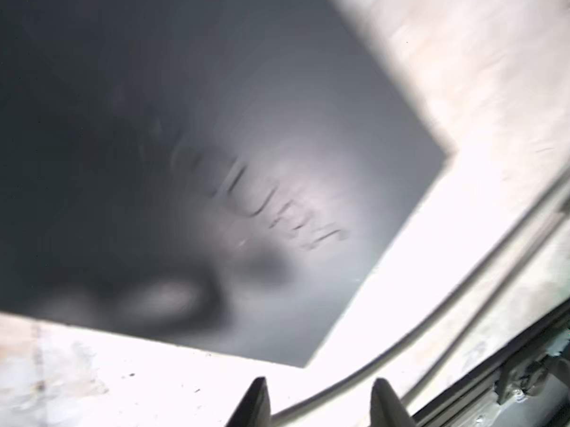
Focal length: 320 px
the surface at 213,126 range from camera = 8.0 centimeters
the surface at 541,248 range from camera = 24.5 centimeters
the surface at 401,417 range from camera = 7.4 centimeters
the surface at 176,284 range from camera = 9.2 centimeters
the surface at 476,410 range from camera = 33.0 centimeters
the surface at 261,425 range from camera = 8.2 centimeters
